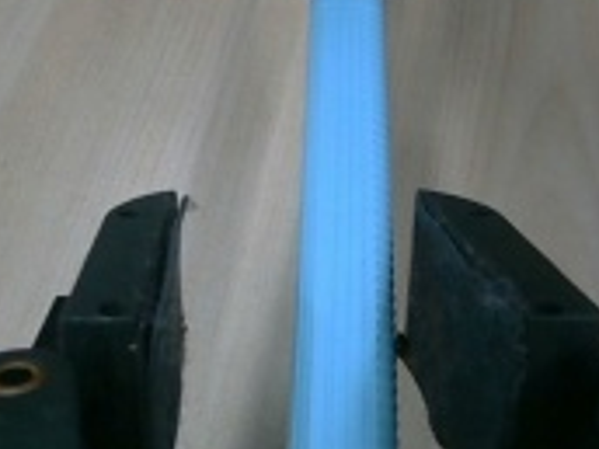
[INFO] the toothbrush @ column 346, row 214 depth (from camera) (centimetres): 9.5
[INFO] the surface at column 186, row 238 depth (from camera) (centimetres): 15.5
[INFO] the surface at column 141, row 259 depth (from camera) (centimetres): 8.2
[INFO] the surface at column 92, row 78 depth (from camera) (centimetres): 17.7
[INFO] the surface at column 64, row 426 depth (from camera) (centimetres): 6.1
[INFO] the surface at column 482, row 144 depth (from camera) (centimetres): 17.0
